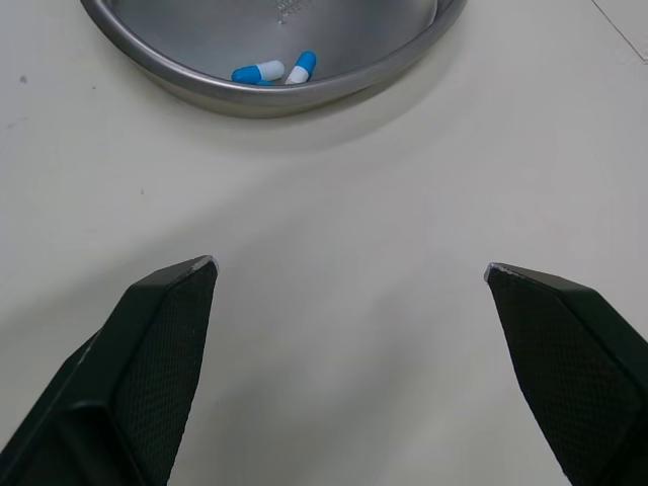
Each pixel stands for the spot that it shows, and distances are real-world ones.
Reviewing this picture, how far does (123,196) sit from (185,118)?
0.124 feet

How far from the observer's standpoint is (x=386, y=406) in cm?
12.8

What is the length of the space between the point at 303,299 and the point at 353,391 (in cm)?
3.5

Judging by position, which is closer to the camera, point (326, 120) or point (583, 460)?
point (583, 460)

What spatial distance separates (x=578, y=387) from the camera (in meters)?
0.07

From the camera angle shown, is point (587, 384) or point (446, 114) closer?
point (587, 384)

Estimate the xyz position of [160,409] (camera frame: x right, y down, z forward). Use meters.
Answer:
(-0.028, 0.028, 0.066)

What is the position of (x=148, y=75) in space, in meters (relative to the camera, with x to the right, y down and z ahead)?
(-0.067, -0.065, 0.150)

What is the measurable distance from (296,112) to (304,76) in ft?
0.05

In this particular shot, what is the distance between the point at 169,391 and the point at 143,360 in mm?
12

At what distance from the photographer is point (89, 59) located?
14.8cm

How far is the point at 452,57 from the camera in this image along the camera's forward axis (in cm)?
19.2

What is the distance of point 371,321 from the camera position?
13.8 centimetres

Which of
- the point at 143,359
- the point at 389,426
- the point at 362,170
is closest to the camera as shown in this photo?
the point at 143,359

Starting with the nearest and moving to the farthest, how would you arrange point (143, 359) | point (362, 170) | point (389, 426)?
1. point (143, 359)
2. point (389, 426)
3. point (362, 170)

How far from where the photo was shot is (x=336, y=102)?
16.9 cm

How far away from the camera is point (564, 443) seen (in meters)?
0.07

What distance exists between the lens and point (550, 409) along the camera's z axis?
0.07 metres

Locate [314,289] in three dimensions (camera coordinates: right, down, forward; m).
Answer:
(-0.004, 0.016, 0.140)

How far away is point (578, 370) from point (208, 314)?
7.8cm

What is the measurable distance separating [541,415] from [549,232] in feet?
0.38

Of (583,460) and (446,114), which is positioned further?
(446,114)

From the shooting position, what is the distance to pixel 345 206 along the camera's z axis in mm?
155
